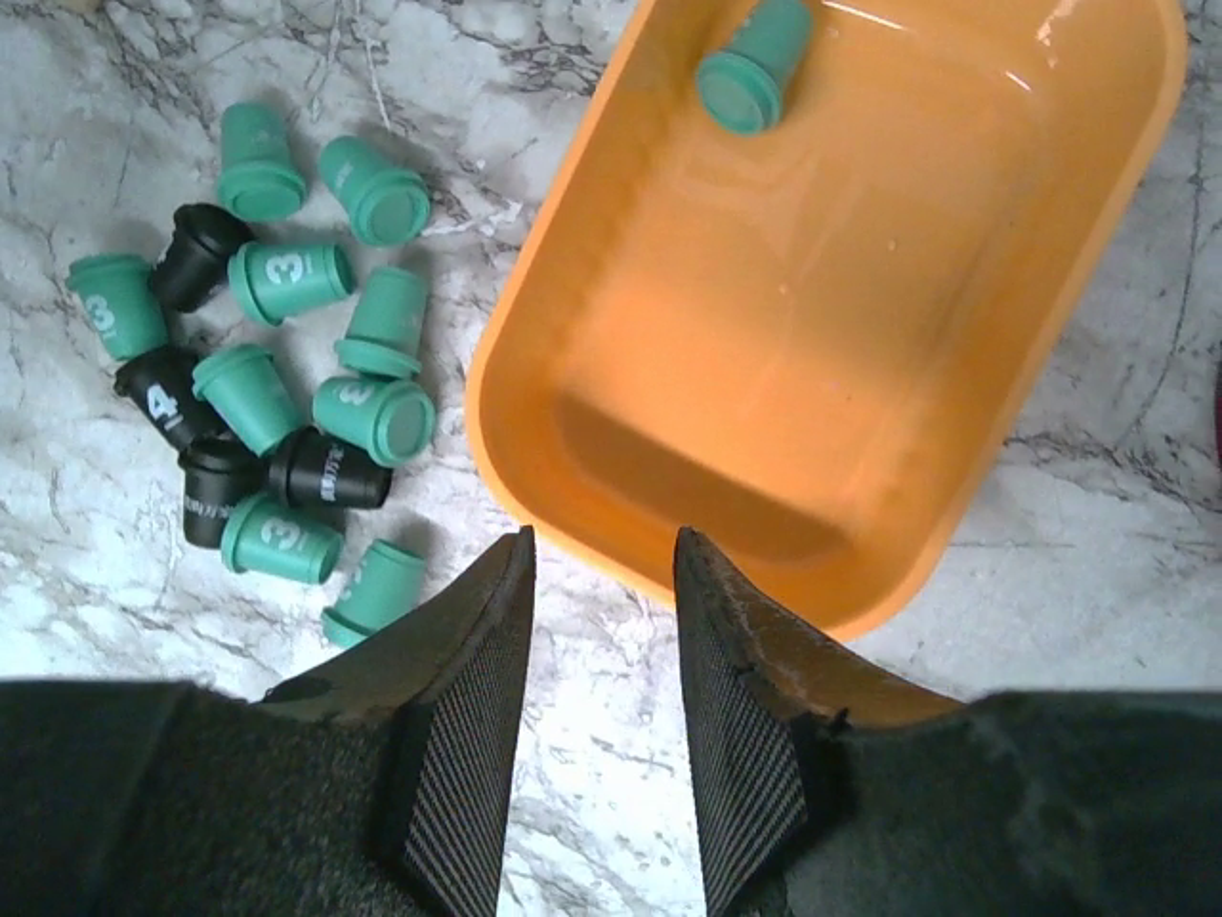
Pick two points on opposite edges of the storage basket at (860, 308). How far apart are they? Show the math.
Real size ~ 16.3 cm
Edge pixels: (579, 131), (1043, 364)
Size in pixels = sqrt((1043 - 579)**2 + (364 - 131)**2) = 519 px
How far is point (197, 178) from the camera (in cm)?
34.8
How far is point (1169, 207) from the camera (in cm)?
27.5
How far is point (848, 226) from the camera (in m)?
0.293
